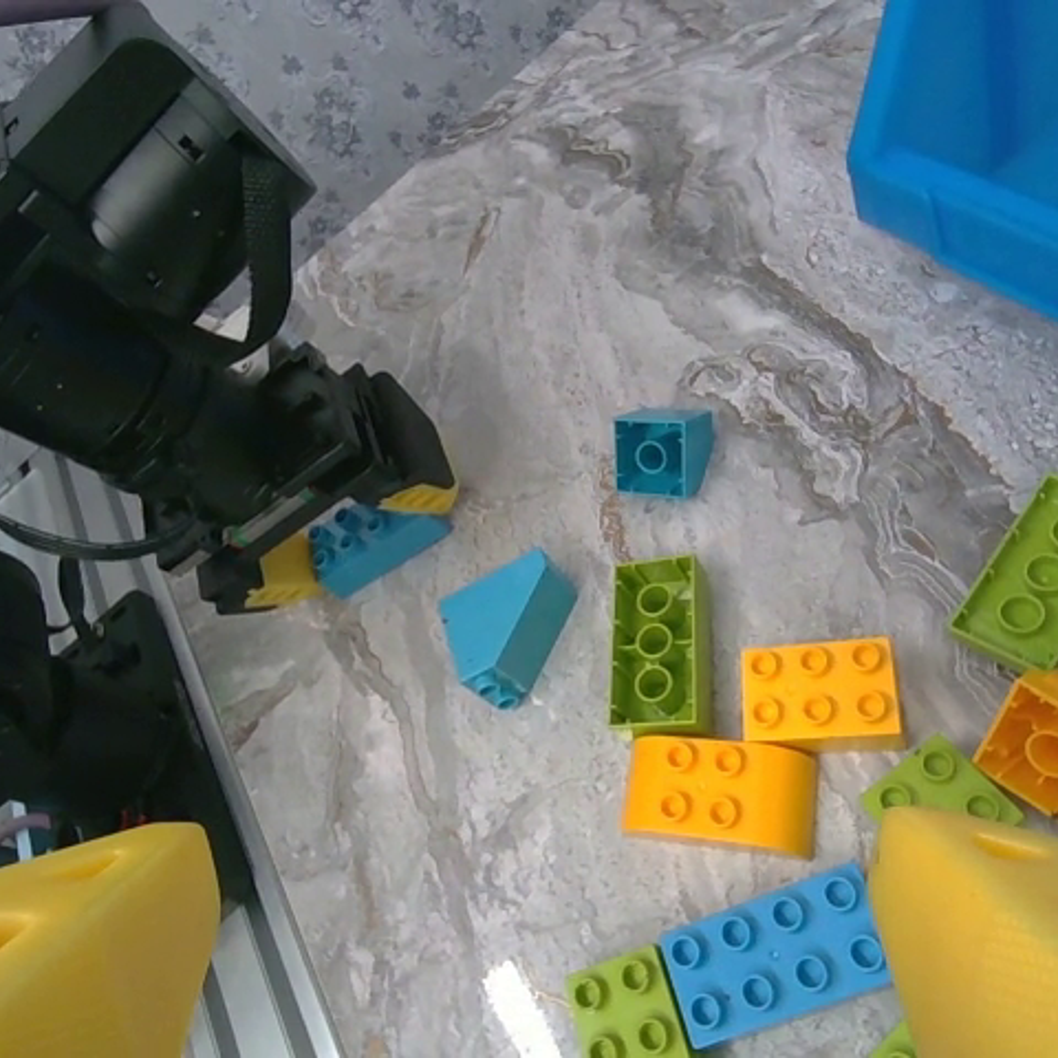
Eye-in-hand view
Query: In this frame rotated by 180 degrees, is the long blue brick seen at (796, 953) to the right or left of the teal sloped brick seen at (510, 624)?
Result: left
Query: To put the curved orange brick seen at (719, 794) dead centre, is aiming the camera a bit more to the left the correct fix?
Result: no
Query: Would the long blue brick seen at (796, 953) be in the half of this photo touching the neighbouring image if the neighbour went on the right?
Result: yes
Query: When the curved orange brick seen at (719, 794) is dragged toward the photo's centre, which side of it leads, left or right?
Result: left
